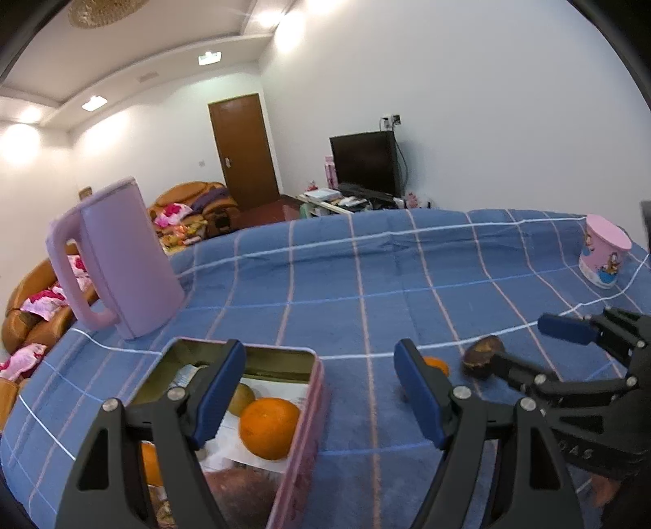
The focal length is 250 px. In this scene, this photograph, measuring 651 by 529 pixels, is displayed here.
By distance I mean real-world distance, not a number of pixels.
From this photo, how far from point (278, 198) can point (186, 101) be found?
2.48 meters

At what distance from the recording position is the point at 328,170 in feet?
7.25

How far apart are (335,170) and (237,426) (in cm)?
225.1

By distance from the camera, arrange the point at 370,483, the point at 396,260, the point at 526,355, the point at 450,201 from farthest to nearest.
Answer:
the point at 450,201 → the point at 396,260 → the point at 526,355 → the point at 370,483

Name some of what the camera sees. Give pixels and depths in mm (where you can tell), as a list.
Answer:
- pink tin tray (305,411): 131 mm
- greenish kiwi (240,398)
- tall pink kettle (118,265): 251 mm
- dark fruit (240,488)

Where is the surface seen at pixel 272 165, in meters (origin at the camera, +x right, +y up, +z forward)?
(-0.799, 1.991, 4.007)

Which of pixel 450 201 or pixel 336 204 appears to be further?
pixel 336 204

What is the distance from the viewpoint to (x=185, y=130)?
306.9 centimetres

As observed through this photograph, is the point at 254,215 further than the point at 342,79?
Yes

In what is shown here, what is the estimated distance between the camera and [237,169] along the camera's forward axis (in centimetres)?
375.9

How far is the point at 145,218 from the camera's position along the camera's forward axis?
289 mm

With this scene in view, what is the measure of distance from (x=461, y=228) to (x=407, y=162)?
1377 mm

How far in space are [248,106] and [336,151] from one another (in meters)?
2.74

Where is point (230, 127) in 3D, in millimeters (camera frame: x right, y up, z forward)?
(-1457, 2494, 3400)

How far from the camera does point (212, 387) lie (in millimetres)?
77

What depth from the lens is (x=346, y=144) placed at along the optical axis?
5.560 ft

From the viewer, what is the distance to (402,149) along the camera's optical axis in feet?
4.66

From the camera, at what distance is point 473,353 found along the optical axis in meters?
0.17
